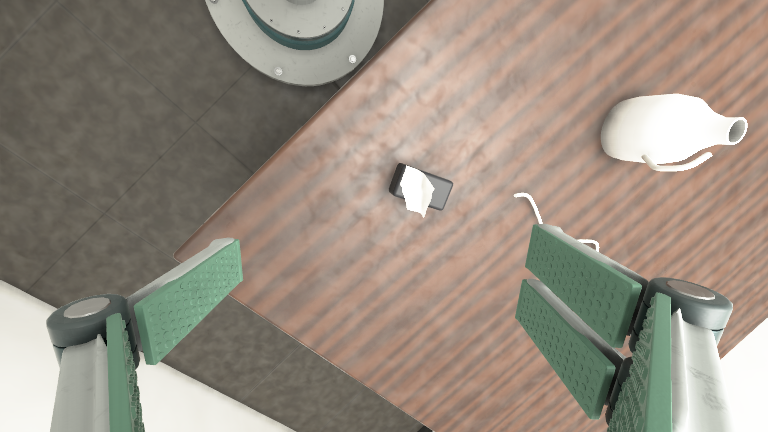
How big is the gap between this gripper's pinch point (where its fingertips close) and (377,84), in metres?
0.33

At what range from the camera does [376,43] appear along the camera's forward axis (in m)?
1.08

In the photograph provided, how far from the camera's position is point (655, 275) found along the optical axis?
688mm

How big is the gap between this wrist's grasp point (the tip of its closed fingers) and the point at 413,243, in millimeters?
342

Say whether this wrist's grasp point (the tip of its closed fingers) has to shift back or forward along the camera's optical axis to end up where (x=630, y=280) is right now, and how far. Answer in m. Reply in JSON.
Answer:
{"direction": "back", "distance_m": 0.070}

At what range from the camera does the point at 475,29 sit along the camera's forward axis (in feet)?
1.42

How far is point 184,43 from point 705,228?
151.7 cm

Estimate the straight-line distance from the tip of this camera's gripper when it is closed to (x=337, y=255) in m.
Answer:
0.32

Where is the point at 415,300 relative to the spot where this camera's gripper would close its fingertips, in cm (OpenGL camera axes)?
(5.9, -12.7, -37.3)

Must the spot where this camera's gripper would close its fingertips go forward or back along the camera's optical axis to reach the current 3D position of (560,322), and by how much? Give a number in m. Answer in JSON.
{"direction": "back", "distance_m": 0.036}

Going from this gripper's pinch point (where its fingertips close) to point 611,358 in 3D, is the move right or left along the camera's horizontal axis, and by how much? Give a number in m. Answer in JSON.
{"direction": "right", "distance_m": 0.092}

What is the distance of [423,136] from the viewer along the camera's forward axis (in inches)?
18.14

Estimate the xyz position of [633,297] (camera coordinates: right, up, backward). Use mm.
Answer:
(86, -28, -102)

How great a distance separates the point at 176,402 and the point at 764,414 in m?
2.06

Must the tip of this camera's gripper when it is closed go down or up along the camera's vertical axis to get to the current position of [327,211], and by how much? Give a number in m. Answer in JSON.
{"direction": "up", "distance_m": 0.036}

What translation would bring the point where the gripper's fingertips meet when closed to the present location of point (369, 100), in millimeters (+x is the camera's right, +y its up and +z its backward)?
(-20, 196, -253)

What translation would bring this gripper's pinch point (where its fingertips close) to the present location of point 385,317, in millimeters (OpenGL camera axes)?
(3, -156, -368)

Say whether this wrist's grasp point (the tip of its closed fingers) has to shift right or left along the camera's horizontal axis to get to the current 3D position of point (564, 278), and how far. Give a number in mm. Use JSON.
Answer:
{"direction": "right", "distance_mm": 84}

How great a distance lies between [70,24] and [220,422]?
1.49 metres

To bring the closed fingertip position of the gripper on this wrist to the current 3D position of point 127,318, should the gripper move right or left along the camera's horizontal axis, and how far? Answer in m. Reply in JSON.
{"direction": "left", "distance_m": 0.090}
